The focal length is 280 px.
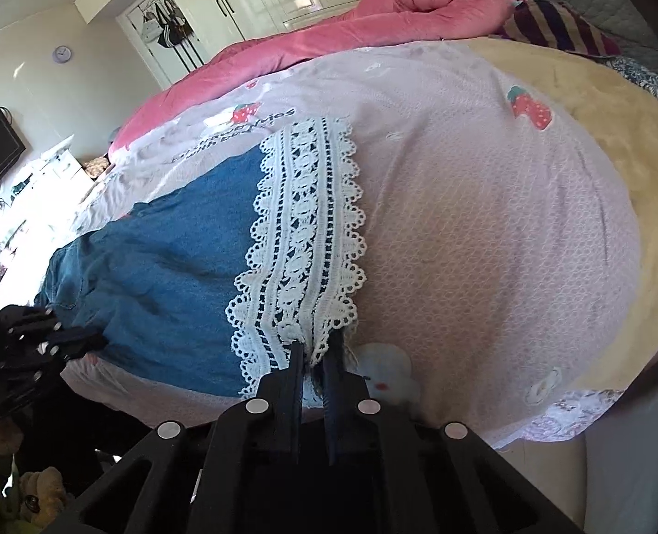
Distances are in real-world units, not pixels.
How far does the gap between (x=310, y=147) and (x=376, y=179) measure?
51 mm

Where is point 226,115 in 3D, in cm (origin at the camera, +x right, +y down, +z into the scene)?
(-20.1, -31.2, 48.9)

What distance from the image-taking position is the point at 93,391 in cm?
24.7

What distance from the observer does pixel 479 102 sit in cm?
21.5

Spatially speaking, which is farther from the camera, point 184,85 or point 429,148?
point 184,85

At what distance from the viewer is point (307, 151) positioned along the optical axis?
18.6 centimetres

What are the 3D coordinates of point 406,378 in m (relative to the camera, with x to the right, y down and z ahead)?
(0.044, 0.061, 0.144)

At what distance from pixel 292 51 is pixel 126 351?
2.599 ft

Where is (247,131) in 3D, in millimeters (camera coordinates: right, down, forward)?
(-121, -208, 385)

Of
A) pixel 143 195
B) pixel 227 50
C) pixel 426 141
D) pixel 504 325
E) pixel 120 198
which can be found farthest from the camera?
pixel 227 50

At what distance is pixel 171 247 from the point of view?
203 mm

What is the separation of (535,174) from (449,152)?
0.063 metres

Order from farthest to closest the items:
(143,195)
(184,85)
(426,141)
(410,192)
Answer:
(184,85)
(143,195)
(426,141)
(410,192)

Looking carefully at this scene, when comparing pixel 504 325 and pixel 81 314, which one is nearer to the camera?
pixel 504 325

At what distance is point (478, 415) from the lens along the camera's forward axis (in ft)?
0.454

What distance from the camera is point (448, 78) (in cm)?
26.5

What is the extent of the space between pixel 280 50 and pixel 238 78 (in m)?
0.146

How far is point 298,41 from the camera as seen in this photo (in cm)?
59.5

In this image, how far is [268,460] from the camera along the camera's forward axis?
0.060 meters

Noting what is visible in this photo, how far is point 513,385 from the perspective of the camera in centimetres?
13.2

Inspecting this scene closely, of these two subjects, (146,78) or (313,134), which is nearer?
(313,134)

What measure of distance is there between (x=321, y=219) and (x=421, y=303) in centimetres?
7.1

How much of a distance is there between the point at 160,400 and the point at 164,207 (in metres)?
0.181
